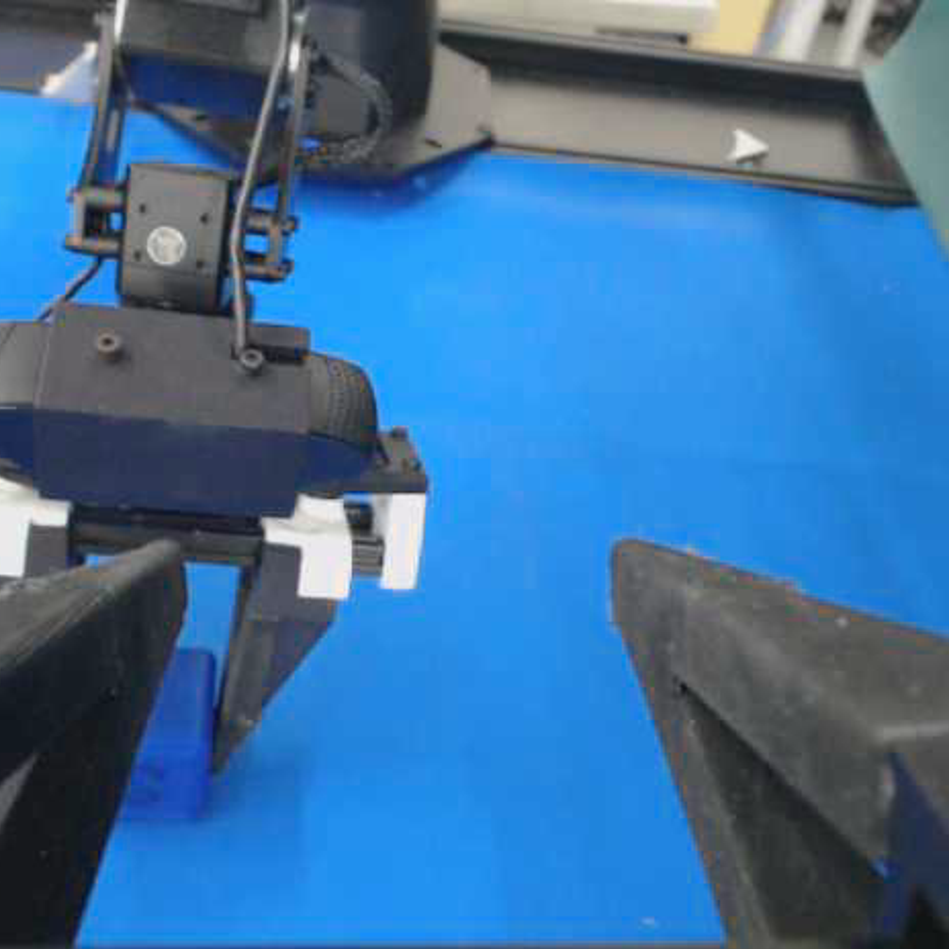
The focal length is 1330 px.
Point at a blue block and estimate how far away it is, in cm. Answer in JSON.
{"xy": [172, 765], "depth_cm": 37.1}
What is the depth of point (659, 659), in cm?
14.0
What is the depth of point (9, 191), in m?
0.653
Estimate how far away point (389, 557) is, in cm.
34.4
